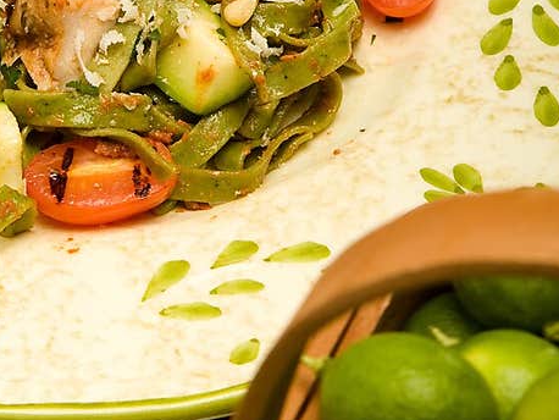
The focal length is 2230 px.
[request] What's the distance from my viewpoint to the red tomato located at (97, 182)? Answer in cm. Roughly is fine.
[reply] About 53cm.
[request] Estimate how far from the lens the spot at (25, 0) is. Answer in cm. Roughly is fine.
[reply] About 54cm.
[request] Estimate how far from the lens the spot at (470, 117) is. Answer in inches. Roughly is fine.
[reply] About 20in.
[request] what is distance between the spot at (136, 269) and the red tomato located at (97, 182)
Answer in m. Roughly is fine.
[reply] About 0.03m.
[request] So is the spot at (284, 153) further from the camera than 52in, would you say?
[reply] No.
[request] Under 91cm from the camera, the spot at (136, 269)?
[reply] Yes.
